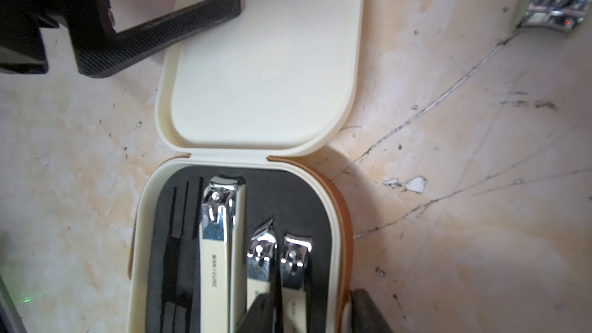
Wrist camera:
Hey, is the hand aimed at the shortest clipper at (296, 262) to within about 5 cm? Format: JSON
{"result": true}

